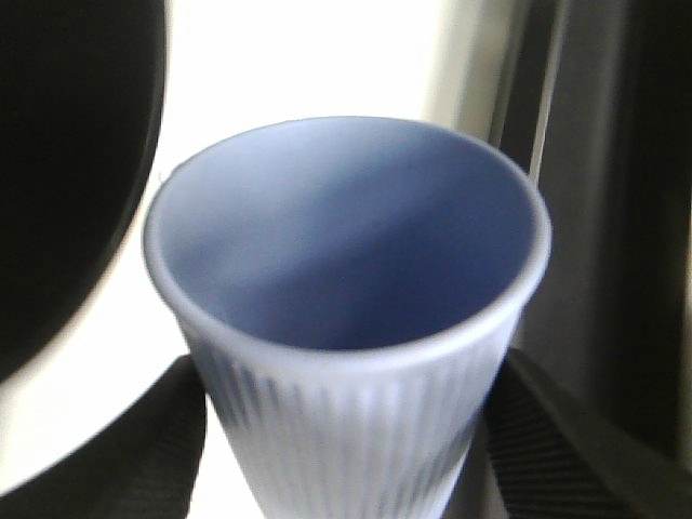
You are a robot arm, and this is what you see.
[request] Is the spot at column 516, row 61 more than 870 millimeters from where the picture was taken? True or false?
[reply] false
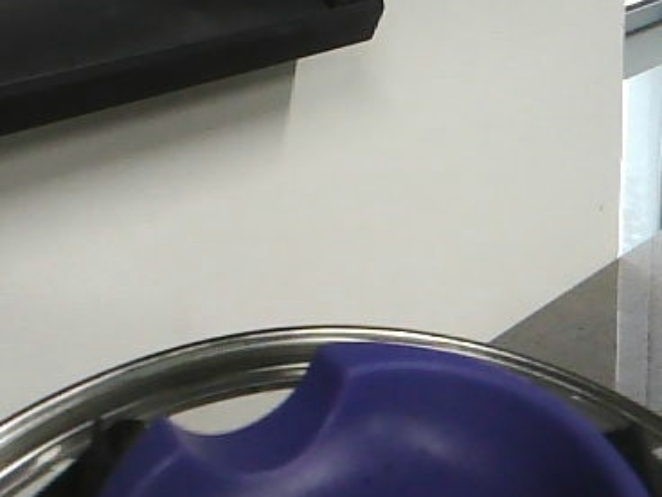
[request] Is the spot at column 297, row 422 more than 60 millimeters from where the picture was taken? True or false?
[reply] true
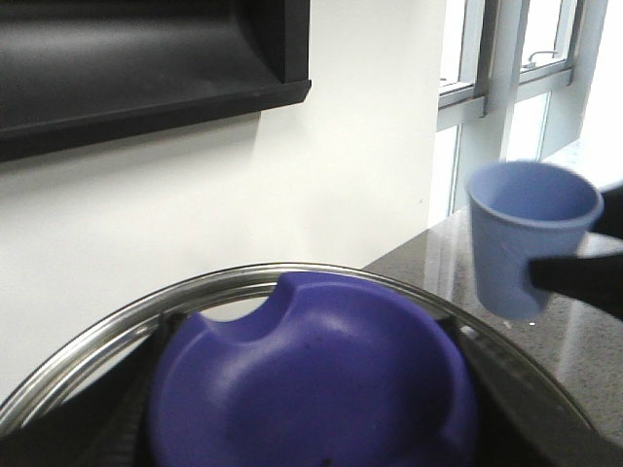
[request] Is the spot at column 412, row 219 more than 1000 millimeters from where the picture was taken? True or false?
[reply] false
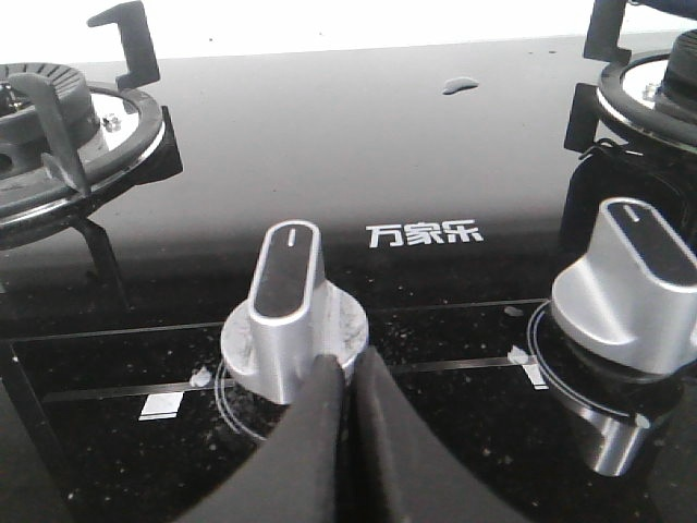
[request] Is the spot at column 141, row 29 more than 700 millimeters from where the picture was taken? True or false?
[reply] false
